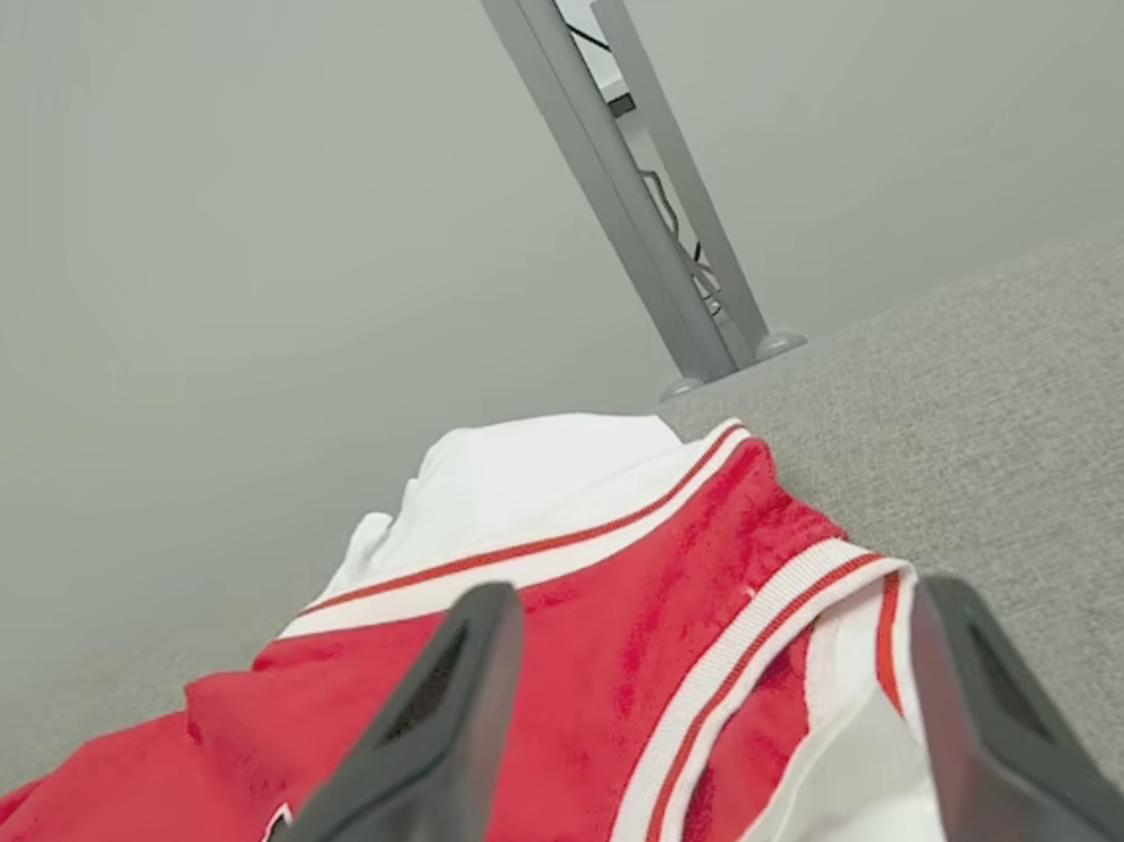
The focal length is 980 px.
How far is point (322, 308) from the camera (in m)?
0.638
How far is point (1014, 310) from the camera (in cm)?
30.7
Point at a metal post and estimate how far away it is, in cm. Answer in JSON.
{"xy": [564, 71], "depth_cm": 56.3}
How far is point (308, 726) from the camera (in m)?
0.241
